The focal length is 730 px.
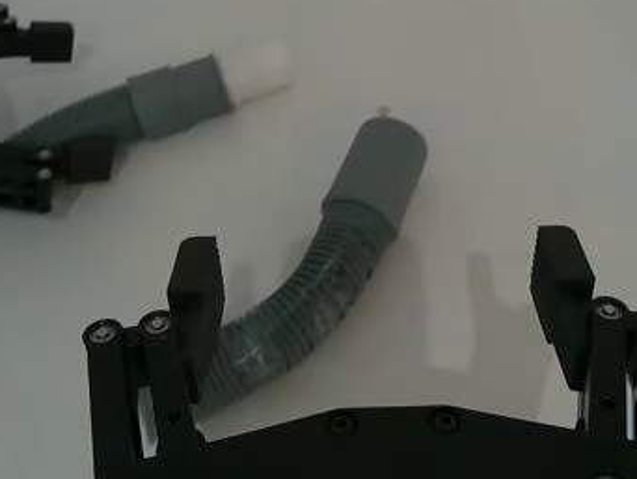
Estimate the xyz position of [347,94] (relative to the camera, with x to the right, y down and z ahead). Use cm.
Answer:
(1.2, -5.8, 28.9)

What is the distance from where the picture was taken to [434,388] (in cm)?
22.2

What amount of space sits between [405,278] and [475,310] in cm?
2.6

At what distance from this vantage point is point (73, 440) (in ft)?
0.774

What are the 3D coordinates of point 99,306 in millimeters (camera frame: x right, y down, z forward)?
(-75, 23, 258)

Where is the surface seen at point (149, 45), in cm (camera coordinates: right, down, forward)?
(-7.5, -8.7, 32.3)

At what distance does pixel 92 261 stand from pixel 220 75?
0.283 ft

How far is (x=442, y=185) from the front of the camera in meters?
0.261

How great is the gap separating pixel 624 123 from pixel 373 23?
0.373 feet

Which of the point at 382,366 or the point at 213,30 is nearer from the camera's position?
the point at 382,366

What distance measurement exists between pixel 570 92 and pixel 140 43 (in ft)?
0.612

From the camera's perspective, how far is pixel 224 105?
0.289 metres

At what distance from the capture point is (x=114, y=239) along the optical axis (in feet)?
0.886

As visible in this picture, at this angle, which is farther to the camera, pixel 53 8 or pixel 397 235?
pixel 53 8

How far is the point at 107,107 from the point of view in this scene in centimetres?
27.9

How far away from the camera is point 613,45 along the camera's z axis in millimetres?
282

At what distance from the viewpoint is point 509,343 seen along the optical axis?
22.6 centimetres

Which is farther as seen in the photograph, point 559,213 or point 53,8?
point 53,8

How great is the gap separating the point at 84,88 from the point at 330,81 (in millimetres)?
108

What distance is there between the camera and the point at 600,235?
0.792 feet
